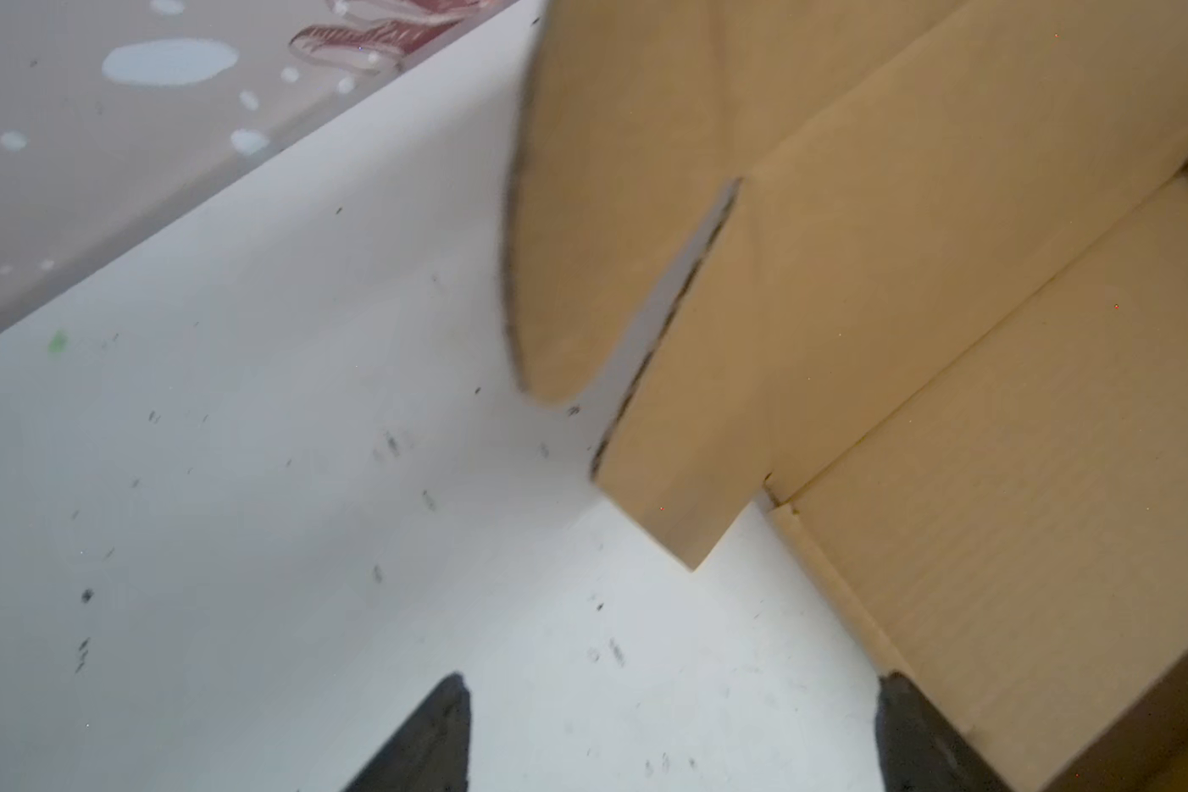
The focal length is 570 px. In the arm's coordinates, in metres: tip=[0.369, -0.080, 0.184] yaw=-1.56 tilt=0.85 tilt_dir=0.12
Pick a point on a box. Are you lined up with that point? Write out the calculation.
Box: at (1074, 331)
Going straight down, the gripper lands at: (715, 647)
Error right in the picture ≈ 0.178 m
Error up in the picture ≈ 0.132 m
Picture right, in the arm's axes = (cos(yaw), sin(yaw)) = (cos(-1.56), sin(-1.56)) = (0.011, -1.000)
Picture up, in the arm's axes = (-sin(yaw), cos(yaw)) = (1.000, 0.011)
Move = error right × picture right + error up × picture up = 0.178 × (0.011, -1.000) + 0.132 × (1.000, 0.011) = (0.134, -0.177) m
Goal = tip + move = (0.369, -0.080) + (0.134, -0.177) = (0.503, -0.257) m
Length of the move = √(0.134² + (-0.177)²) = 0.222 m
Lined up (within 0.02 m)? 0.222 ≥ 0.02, so no
